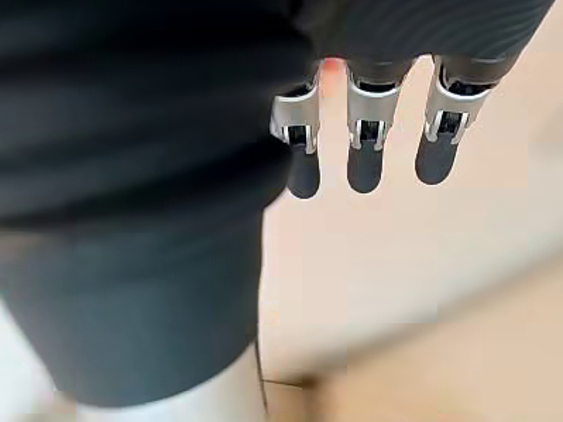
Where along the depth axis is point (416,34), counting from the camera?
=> ~74 millimetres
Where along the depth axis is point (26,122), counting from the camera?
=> ~48 millimetres
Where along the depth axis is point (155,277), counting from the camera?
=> ~56 millimetres
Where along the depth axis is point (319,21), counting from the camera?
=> ~63 millimetres
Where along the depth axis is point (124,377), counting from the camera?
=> ~62 millimetres
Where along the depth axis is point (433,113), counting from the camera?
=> ~140 millimetres
